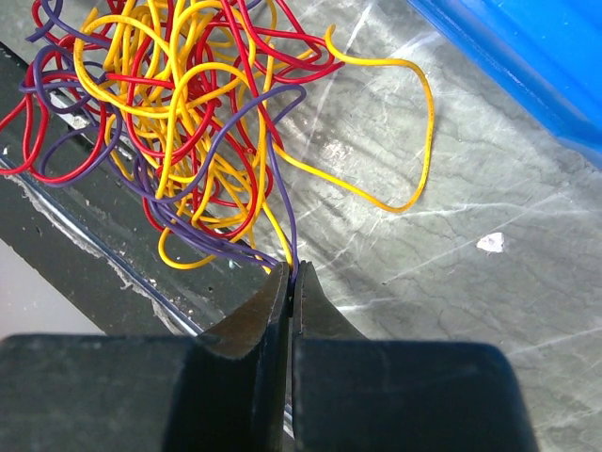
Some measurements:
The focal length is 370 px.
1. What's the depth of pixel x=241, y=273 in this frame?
7.5 in.
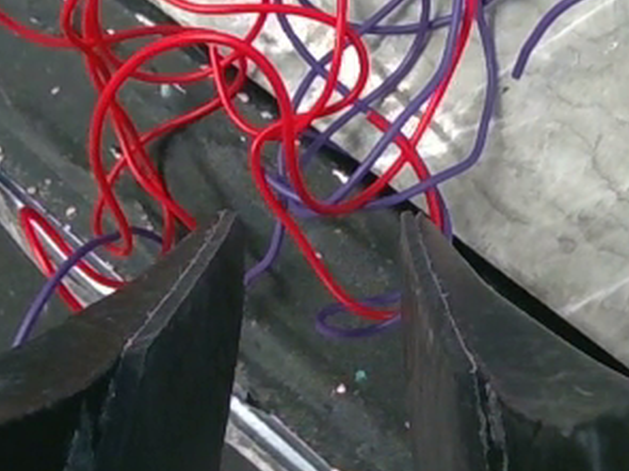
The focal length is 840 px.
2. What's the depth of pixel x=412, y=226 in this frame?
5.4 in.
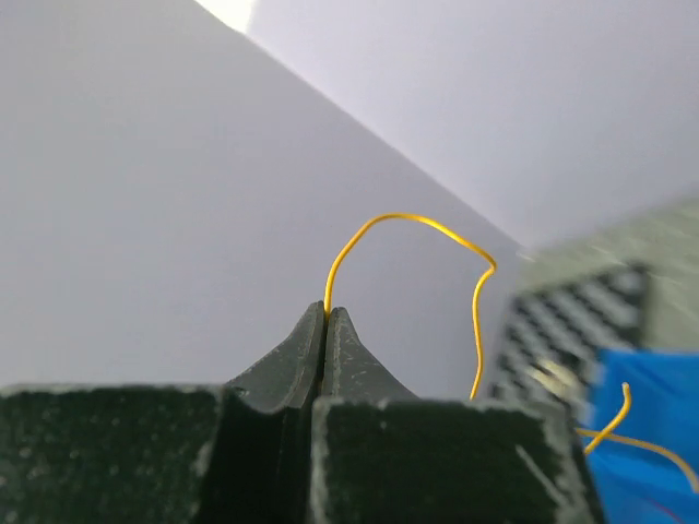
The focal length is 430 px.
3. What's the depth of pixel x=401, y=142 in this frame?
38.9 in.
